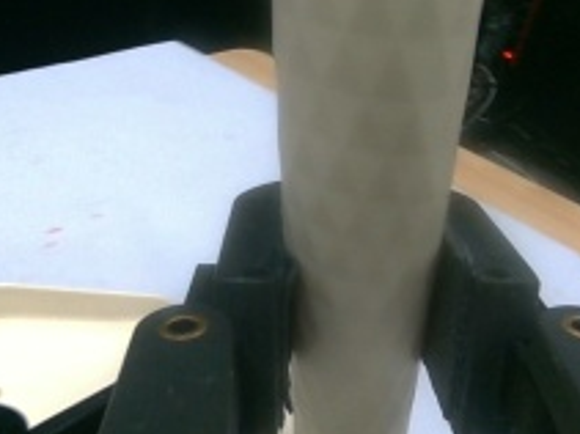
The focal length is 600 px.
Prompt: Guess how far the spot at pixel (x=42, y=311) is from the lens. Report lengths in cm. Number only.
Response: 25.7

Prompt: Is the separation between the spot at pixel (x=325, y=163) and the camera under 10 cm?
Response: yes

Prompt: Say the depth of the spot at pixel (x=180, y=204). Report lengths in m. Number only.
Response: 0.345

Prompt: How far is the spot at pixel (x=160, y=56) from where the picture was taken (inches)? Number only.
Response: 20.4

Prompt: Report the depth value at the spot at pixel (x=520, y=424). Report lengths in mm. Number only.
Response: 76

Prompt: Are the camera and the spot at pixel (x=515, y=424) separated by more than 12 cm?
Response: no

